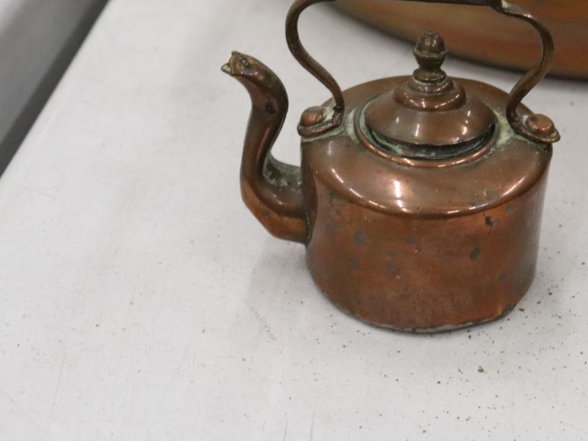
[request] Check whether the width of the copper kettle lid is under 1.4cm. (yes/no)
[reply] No.
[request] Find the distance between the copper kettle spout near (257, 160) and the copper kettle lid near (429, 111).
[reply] 4.9cm.
